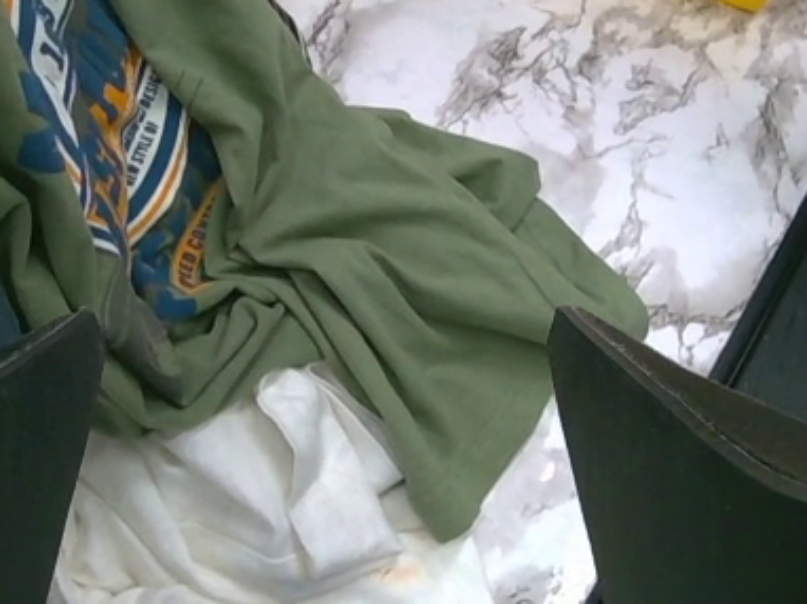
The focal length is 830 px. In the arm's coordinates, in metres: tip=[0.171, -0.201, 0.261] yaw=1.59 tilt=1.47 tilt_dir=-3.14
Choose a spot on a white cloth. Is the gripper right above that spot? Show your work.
White cloth: pixel (250, 569)
Where the gripper would land: (276, 569)
Offset right in the picture ≈ -0.011 m
Offset up in the picture ≈ 0.001 m
Picture right, in the arm's axes = (cos(yaw), sin(yaw)) = (cos(1.59), sin(1.59)) = (-0.019, 1.000)
Picture up, in the arm's axes = (-sin(yaw), cos(yaw)) = (-1.000, -0.019)
Move = offset right × picture right + offset up × picture up = -0.011 × (-0.019, 1.000) + 0.001 × (-1.000, -0.019) = (-0.001, -0.011) m
Target = tip + move = (0.171, -0.201) + (-0.001, -0.011) = (0.170, -0.212) m
Distance to move = √((-0.001)² + (-0.011)²) = 0.011 m
Lined up (within 0.02 m)? 0.011 < 0.02, so yes
